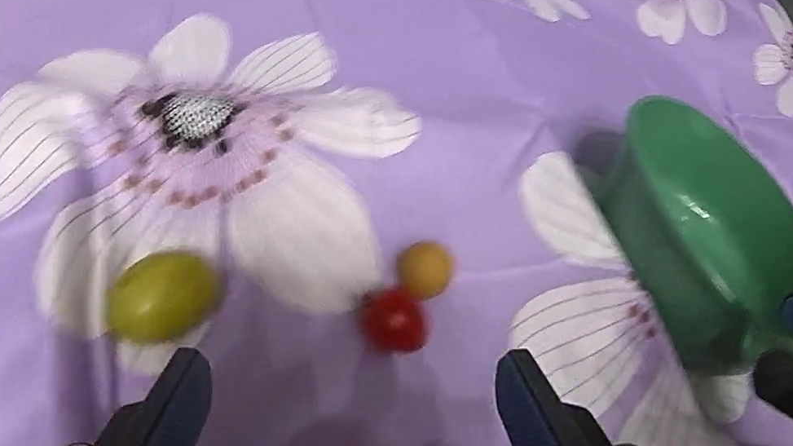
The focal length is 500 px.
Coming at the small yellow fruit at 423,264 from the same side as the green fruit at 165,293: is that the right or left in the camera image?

left

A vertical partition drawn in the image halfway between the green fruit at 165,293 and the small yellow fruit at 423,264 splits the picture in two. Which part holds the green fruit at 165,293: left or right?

left

